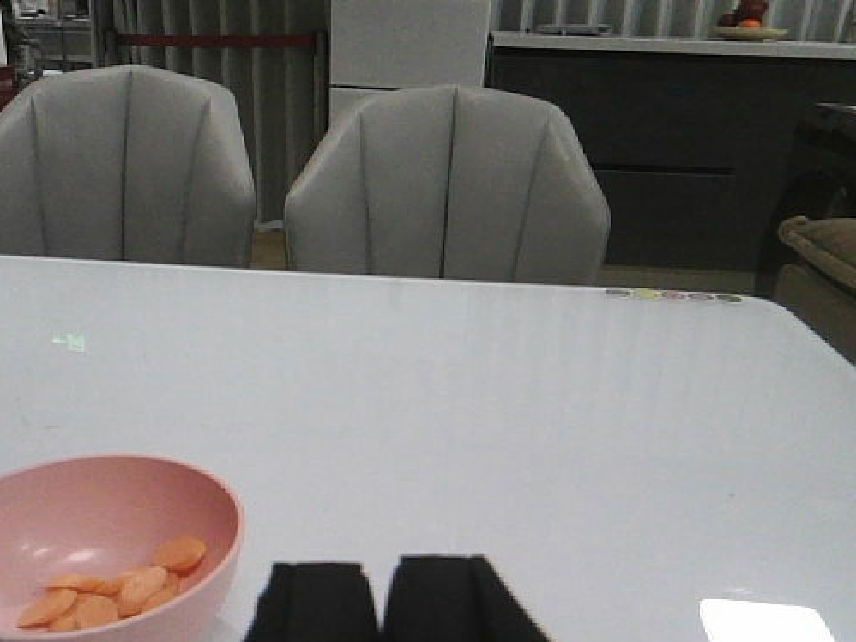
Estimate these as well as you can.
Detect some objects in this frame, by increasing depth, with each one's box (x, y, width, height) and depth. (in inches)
- orange carrot slice: [75, 594, 45, 34], 14.6 in
- orange carrot slice: [17, 589, 60, 39], 14.7 in
- orange carrot slice: [117, 566, 51, 50], 14.9 in
- orange carrot slice: [46, 573, 60, 19], 15.2 in
- orange carrot slice: [153, 536, 55, 39], 15.6 in
- gray chair: [285, 86, 324, 197], 51.5 in

